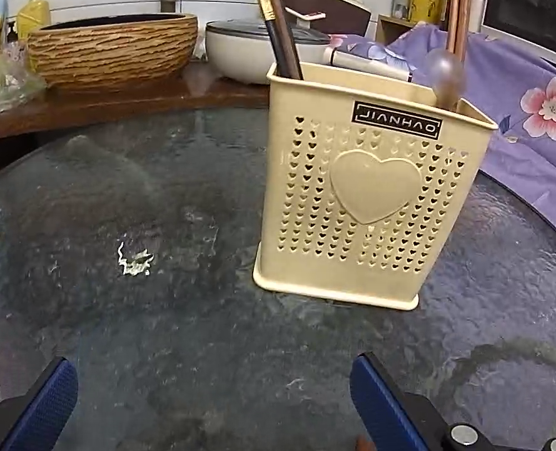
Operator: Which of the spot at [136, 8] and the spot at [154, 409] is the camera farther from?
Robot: the spot at [136, 8]
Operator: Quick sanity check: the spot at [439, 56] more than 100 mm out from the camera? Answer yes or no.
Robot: yes
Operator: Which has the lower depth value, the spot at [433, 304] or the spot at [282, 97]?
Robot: the spot at [282, 97]
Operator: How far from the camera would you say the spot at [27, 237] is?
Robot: approximately 298 mm
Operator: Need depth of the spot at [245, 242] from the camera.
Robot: approximately 333 mm
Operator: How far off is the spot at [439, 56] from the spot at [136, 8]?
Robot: approximately 989 mm
